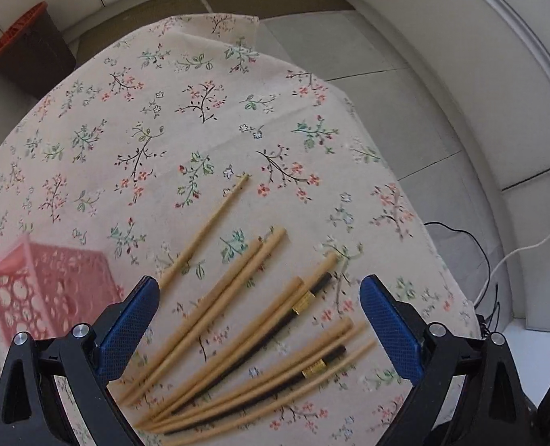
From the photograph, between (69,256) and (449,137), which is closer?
(69,256)

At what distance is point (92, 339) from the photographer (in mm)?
61

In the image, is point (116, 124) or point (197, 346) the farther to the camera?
point (116, 124)

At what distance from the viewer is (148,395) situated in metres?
0.169

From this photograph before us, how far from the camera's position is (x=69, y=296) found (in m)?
0.117

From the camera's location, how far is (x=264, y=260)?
0.196m

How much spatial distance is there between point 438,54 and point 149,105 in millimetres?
662

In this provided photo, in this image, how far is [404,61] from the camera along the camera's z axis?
0.574 metres

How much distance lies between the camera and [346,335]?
19.0cm

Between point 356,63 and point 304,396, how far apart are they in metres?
0.725

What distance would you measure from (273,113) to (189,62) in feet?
0.392

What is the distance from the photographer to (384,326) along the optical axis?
3.55 inches

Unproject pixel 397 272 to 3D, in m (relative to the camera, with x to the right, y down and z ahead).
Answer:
(0.111, 0.045, 0.203)

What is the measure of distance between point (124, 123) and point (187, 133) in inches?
2.98

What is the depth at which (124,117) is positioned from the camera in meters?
0.209

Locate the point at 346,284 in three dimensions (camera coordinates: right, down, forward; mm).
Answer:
(60, 52, 199)

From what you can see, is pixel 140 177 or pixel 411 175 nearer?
pixel 140 177

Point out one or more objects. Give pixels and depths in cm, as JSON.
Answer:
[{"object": "floral tablecloth", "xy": [197, 117], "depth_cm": 21.8}]
